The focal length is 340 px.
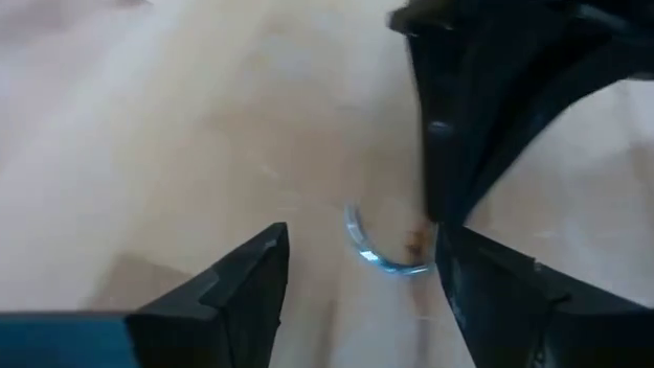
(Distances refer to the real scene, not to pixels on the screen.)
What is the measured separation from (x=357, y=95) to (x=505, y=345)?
11.8 centimetres

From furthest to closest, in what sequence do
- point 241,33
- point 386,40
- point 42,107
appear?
1. point 386,40
2. point 241,33
3. point 42,107

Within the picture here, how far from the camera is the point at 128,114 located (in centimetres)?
12.1

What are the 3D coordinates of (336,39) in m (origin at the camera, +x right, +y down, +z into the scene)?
(0.005, -0.074, 0.173)

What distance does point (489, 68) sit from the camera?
99 millimetres

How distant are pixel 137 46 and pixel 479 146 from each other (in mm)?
137

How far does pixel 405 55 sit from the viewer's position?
182mm

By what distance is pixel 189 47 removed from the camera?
0.471ft

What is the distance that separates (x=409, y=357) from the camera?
0.107 metres

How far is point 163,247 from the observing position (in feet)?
0.337

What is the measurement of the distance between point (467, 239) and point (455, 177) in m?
0.034

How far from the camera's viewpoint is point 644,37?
9.2 cm

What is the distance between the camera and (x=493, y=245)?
8.4cm

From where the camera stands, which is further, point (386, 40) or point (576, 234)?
point (386, 40)

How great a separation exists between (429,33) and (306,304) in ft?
0.330

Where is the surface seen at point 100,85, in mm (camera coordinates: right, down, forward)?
(-83, -36, 123)

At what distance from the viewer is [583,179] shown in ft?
0.568

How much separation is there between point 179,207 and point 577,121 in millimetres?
218

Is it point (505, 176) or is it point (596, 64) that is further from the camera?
point (505, 176)

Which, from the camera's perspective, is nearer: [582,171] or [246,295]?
[246,295]

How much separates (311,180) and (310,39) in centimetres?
8.1

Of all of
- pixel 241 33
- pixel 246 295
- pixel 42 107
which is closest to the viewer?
pixel 246 295

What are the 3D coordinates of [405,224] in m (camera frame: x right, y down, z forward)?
(0.030, 0.015, 0.130)
